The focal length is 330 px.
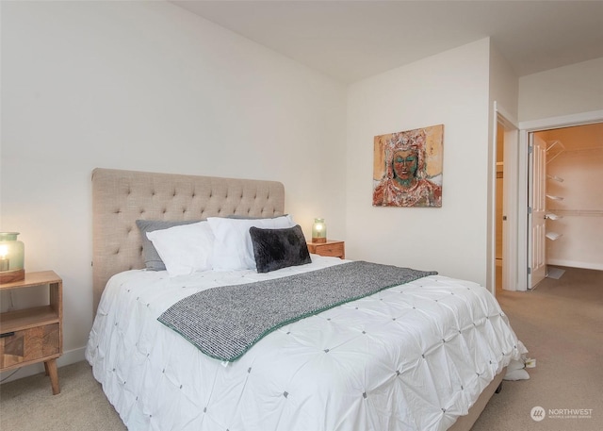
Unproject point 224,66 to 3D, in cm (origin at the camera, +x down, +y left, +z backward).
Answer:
(-138, 71, -304)

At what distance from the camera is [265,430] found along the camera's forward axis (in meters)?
0.98

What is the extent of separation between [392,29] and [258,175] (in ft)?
6.11

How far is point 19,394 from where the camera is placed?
1.92 meters

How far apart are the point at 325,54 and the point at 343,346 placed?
325 centimetres

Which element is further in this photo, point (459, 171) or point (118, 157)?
point (459, 171)

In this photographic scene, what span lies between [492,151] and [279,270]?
97.0 inches

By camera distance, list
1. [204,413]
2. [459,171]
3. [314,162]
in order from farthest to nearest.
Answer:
1. [314,162]
2. [459,171]
3. [204,413]

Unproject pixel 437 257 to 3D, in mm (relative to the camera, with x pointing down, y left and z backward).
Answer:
(460, -1476, -3539)

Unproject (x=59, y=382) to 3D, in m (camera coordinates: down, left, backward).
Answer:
(1.04, 1.51, -2.04)

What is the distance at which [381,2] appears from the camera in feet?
8.57

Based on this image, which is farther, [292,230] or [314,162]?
[314,162]

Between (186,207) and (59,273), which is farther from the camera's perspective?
(186,207)

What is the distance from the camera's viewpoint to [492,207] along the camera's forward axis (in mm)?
3287

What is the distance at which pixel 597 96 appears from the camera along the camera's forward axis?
3596 millimetres

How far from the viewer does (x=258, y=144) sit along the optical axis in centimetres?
334

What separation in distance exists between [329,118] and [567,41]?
2492mm

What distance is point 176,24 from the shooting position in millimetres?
2703

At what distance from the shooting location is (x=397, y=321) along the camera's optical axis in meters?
1.34

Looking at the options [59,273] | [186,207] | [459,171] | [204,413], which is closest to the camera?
[204,413]

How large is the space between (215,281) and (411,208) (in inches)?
101

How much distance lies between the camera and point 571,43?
3258 mm

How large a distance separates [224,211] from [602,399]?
2.89 metres
